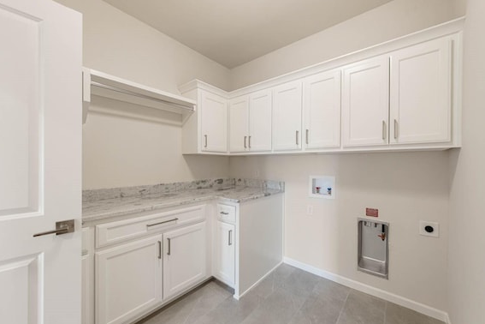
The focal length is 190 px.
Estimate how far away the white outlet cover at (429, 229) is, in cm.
161.5
